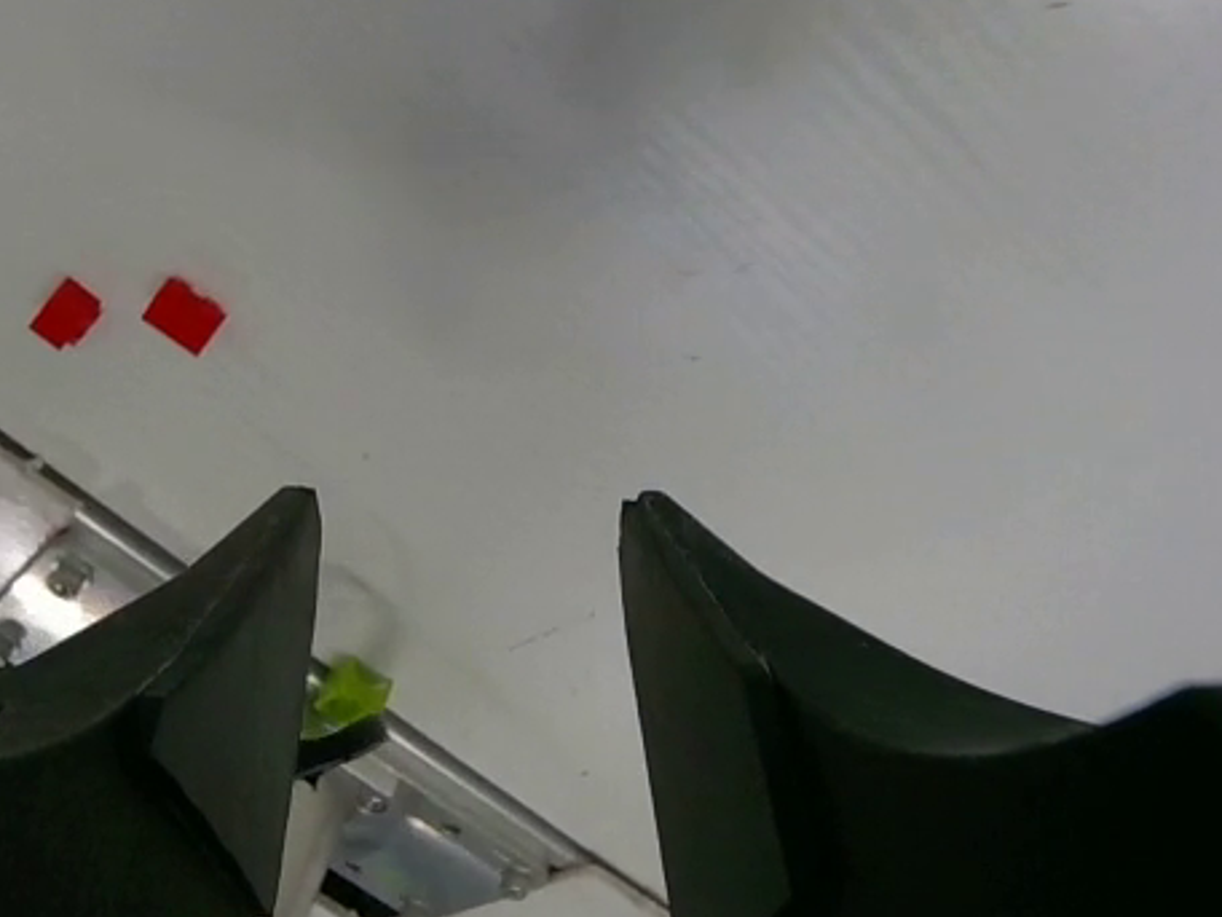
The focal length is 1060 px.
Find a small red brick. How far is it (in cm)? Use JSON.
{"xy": [178, 312], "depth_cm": 24.2}
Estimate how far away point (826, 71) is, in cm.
17.5
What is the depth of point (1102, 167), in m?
0.174
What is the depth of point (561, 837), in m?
0.354
